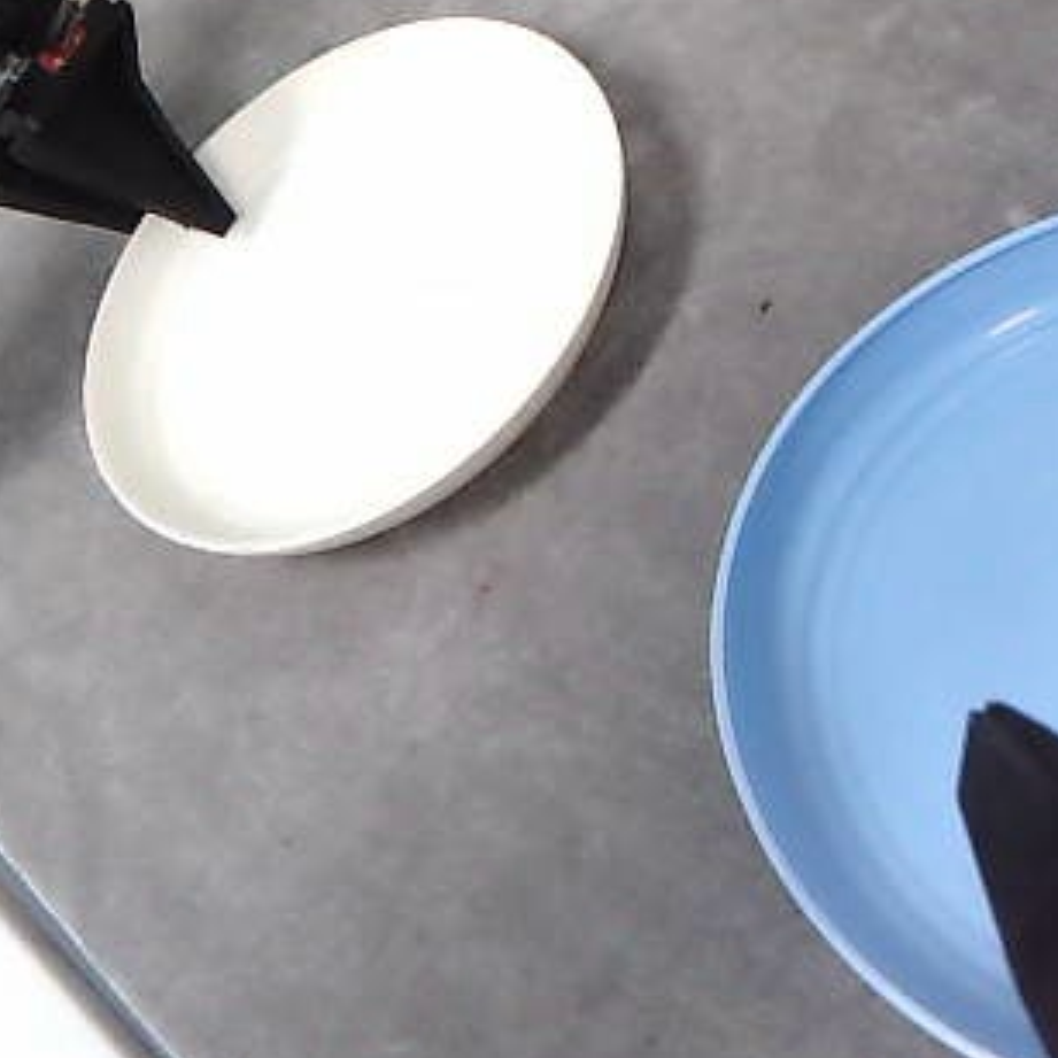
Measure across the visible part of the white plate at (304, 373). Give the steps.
Real size: about 19.2 cm
Edge pixels: (135, 514), (581, 68)
Size in pixels = sqrt((581 - 135)^2 + (514 - 68)^2) = 631 px
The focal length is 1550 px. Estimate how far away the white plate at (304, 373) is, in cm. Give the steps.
Depth = focal length * real size / size in pixels = 1550 * 19.2 / 631 = 47.2 cm
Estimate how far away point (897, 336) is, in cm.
36.7
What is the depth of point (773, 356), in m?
0.411
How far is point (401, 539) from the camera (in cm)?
44.9
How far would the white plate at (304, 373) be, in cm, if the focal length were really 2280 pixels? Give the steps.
Depth = focal length * real size / size in pixels = 2280 * 19.2 / 631 = 69.4 cm
